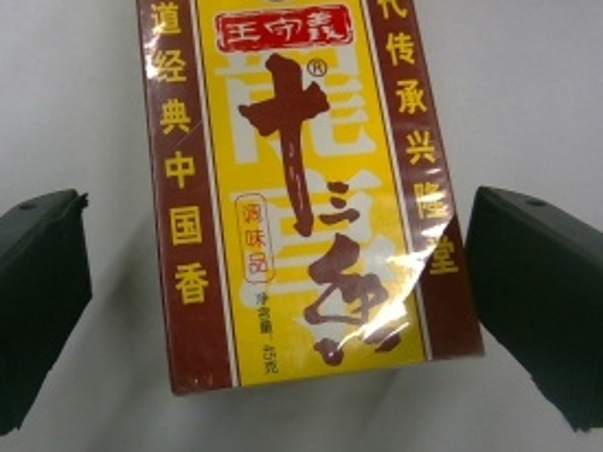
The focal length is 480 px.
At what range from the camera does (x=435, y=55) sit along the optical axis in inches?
5.23

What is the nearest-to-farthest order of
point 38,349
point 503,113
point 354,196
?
point 38,349
point 354,196
point 503,113

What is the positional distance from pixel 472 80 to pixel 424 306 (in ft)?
0.233

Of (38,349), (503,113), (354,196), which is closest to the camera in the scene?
(38,349)

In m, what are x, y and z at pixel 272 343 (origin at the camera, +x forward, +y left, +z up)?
(0.086, 0.005, -0.021)

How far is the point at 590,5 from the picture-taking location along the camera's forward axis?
5.71 inches

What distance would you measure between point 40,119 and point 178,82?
0.042 m

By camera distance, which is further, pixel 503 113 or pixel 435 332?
pixel 503 113

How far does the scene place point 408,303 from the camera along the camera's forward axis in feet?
0.300

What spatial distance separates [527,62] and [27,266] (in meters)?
0.133

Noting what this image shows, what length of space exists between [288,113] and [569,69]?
8.9cm

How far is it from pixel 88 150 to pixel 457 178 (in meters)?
0.092

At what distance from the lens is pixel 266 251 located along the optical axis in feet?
0.292

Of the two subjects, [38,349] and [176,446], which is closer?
[38,349]

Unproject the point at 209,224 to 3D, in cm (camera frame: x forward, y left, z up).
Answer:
(8.8, 1.7, 0.0)

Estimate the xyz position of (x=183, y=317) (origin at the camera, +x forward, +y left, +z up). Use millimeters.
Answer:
(84, 21, -16)

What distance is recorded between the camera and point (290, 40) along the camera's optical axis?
0.099m

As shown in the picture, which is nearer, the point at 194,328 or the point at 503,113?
the point at 194,328

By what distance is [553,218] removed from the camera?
0.082 meters

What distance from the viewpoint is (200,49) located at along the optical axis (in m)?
0.095

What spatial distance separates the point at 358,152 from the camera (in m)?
0.096

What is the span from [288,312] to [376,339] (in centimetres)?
1.7

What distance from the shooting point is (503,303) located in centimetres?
9.0
